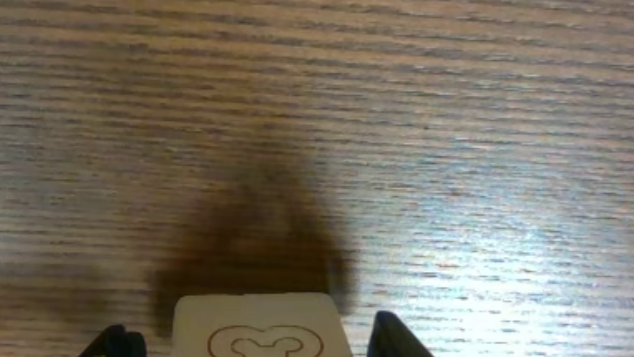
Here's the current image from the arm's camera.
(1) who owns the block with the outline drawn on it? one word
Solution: Unknown
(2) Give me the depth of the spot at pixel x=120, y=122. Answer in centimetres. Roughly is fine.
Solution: Around 8 centimetres
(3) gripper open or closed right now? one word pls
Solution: Open
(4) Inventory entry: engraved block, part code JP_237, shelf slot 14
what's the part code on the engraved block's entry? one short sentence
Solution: The part code is JP_237.
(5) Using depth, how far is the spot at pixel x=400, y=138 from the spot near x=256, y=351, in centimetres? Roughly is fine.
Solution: Around 4 centimetres
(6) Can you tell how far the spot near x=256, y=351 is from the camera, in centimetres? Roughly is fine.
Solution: Around 9 centimetres
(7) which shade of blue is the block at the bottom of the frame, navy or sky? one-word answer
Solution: Cream
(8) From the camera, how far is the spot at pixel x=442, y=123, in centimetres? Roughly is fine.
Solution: Around 9 centimetres
